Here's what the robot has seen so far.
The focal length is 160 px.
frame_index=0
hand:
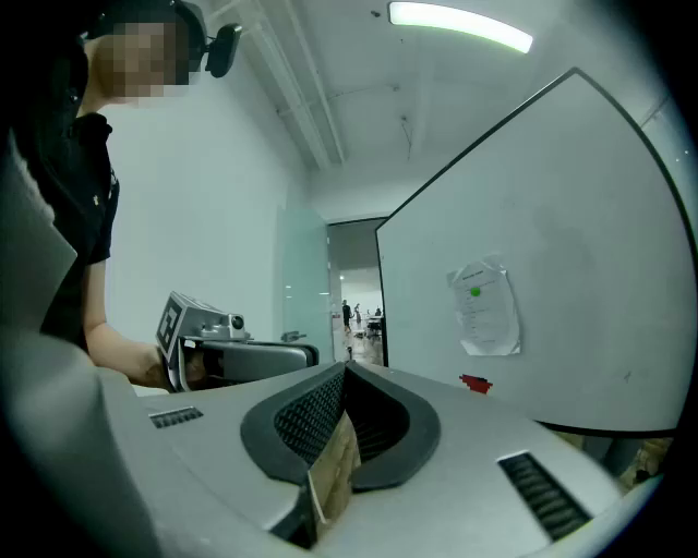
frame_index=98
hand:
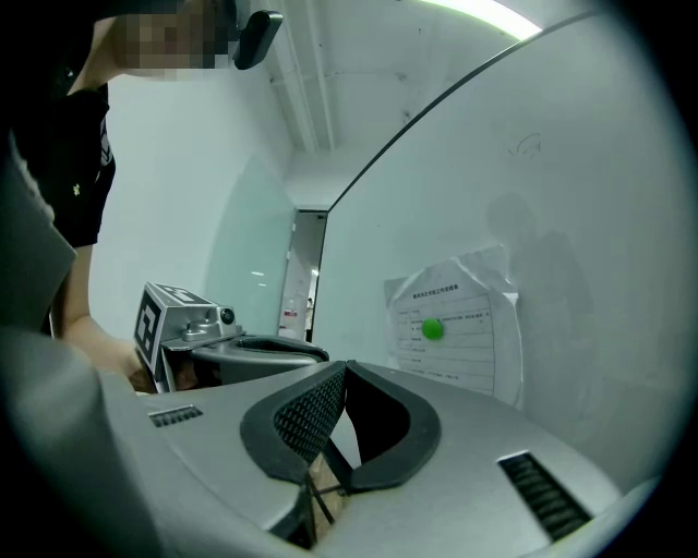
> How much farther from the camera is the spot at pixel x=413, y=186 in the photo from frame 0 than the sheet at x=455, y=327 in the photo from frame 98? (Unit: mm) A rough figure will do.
1834 millimetres
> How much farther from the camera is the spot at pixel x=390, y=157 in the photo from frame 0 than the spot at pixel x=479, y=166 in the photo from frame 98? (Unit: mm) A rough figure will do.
2015 millimetres
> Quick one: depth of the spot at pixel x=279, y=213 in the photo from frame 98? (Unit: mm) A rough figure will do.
1528 millimetres
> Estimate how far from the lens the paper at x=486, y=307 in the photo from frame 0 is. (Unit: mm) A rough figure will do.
402 millimetres
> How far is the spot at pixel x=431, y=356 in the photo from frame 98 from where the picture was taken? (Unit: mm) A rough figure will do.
201 millimetres
